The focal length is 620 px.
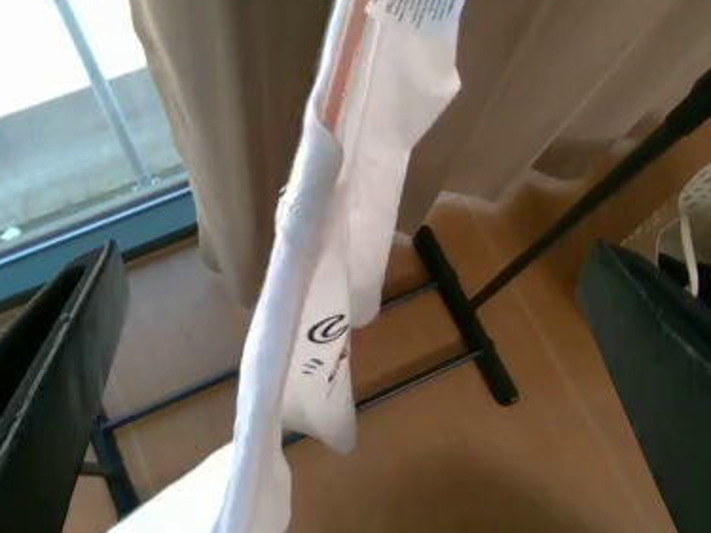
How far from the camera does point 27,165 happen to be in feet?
3.255

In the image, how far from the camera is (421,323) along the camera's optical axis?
1235mm

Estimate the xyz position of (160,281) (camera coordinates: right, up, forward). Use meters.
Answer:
(-0.391, -0.029, 1.215)

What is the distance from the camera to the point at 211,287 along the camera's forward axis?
4.011 ft

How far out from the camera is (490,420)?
119.5 cm

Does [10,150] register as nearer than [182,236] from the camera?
Yes

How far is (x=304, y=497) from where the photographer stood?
1104 mm

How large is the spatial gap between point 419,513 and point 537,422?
28.7 cm

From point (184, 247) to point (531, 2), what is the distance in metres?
0.823

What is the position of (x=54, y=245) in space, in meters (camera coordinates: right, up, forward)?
(-0.599, 0.043, 1.191)

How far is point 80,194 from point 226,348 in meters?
0.399

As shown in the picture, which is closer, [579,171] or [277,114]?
[277,114]

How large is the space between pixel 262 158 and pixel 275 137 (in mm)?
29

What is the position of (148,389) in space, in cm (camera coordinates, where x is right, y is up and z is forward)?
(-39.2, -23.2, 114.2)

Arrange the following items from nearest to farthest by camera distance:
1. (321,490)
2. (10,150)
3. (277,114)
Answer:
(277,114) → (10,150) → (321,490)

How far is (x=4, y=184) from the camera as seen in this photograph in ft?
3.296

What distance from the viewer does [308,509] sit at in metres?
1.098

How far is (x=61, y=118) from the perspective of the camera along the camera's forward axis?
0.923m

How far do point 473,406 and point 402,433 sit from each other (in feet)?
0.479

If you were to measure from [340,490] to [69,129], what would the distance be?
770 mm

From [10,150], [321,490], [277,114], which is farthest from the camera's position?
[321,490]

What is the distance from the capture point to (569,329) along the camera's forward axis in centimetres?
127.5

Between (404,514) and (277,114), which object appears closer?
(277,114)
